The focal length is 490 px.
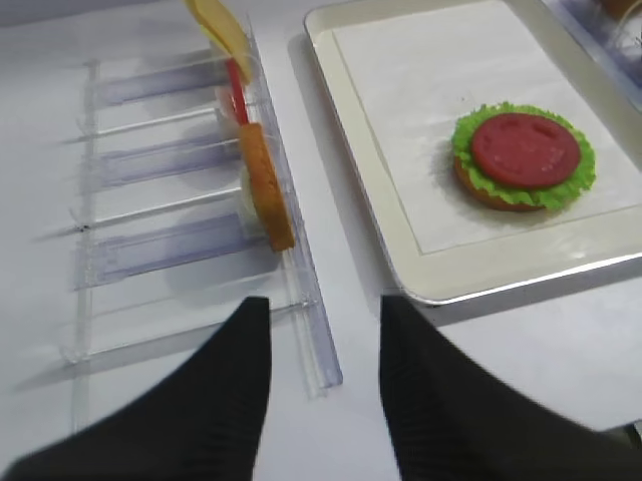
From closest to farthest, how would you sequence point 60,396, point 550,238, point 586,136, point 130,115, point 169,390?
point 169,390, point 60,396, point 550,238, point 586,136, point 130,115

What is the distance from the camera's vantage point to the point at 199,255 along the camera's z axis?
40.1 centimetres

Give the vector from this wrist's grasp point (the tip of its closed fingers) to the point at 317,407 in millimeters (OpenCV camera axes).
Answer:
(-4, 98, 208)

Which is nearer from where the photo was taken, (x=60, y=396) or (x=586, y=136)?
(x=60, y=396)

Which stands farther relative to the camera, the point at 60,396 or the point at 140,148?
the point at 140,148

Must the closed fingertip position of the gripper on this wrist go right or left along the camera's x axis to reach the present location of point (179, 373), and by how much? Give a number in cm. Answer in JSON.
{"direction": "left", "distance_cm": 2.5}

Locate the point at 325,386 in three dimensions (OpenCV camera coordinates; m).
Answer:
(0.002, 0.115, 0.336)

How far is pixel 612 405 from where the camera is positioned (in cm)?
32.0

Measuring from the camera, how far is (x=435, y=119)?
46.8 cm

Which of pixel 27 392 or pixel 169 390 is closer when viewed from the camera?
pixel 169 390

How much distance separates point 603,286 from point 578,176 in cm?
8.8

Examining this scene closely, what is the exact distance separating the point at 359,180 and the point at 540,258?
152mm

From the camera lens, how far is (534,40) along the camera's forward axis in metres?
0.52

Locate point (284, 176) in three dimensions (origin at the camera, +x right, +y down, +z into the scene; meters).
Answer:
(-0.034, -0.037, 0.441)

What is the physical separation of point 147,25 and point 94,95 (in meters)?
0.12

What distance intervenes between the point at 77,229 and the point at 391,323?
0.39 metres

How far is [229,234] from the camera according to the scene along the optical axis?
410 millimetres

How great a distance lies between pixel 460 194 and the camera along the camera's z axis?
417 millimetres

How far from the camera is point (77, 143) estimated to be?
479mm

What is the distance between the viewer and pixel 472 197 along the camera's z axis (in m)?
0.41

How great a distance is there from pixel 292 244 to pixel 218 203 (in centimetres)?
10.3

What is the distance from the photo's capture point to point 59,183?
452 mm

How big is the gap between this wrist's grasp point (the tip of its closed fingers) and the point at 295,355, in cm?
24.0

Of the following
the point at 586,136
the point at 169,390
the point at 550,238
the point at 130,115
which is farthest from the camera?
the point at 130,115

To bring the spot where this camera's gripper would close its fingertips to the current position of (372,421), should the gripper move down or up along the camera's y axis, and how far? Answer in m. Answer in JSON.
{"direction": "down", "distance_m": 0.105}

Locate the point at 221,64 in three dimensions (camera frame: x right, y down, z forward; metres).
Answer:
(-0.109, -0.165, 0.532)

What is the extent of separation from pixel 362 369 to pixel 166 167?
25.6 centimetres
